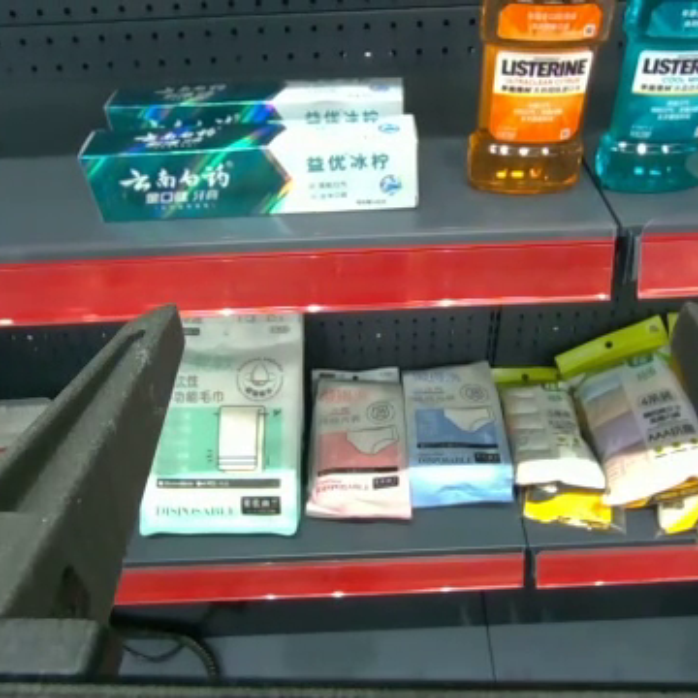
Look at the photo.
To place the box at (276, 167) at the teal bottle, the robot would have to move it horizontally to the right in the image.
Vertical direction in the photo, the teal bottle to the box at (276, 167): down.
